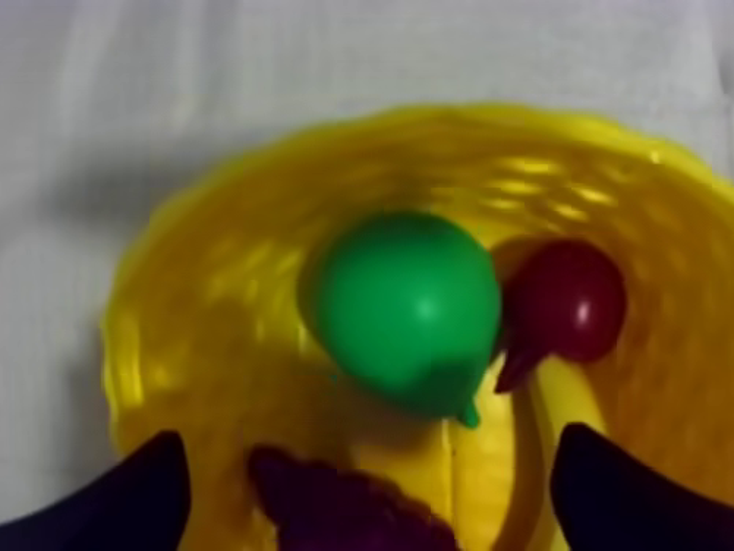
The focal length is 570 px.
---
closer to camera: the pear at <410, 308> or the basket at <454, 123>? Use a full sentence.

Depth-wise, of the pear at <410, 308> and the basket at <454, 123>, the nearer is the basket.

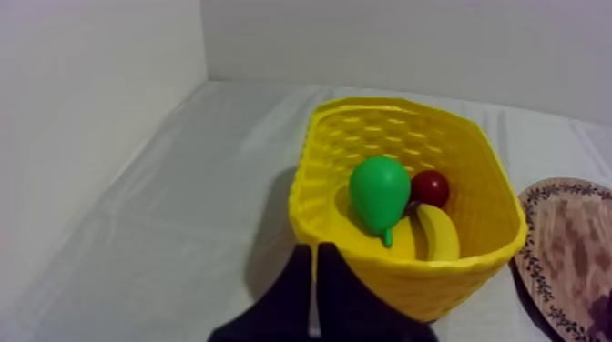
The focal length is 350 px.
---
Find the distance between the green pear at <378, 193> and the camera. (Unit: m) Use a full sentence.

The green pear at <378, 193> appears at a camera distance of 0.353 meters.

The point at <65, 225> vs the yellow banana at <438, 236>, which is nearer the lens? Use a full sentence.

Of the yellow banana at <438, 236> and the point at <65, 225>, the one nearer the lens is the yellow banana at <438, 236>.

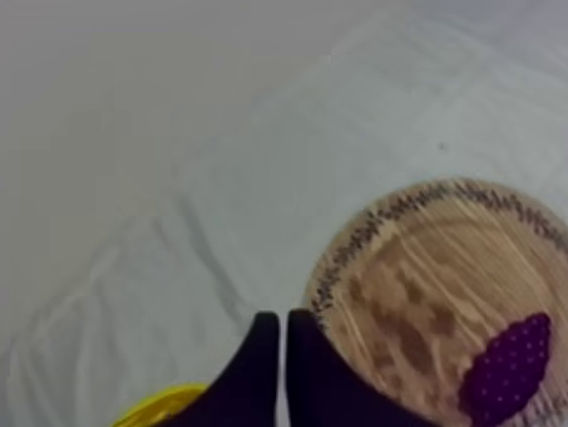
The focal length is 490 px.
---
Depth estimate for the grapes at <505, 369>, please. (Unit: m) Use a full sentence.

Judging by eye, the grapes at <505, 369> are 0.435 meters from the camera.

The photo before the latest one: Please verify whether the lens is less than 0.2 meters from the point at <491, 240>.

No.

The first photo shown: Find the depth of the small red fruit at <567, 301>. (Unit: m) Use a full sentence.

Relative to the camera, the small red fruit at <567, 301> sits at a depth of 0.207 meters.

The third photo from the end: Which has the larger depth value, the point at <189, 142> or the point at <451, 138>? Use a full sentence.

Comparing the point at <189, 142> with the point at <451, 138>, the object at greater depth is the point at <189, 142>.

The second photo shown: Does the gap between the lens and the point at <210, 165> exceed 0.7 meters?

No.

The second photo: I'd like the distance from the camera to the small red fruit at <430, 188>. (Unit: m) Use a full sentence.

The picture puts the small red fruit at <430, 188> at a depth of 0.367 meters.

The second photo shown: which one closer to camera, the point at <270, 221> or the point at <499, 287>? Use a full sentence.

Looking at the point at <270, 221> and the point at <499, 287>, the camera sits closer to the point at <499, 287>.

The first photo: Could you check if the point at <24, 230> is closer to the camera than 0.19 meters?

No.

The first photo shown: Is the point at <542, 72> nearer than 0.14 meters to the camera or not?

No.

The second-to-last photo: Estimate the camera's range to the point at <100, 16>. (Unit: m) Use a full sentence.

The z-distance from the camera to the point at <100, 16> is 0.391 meters.

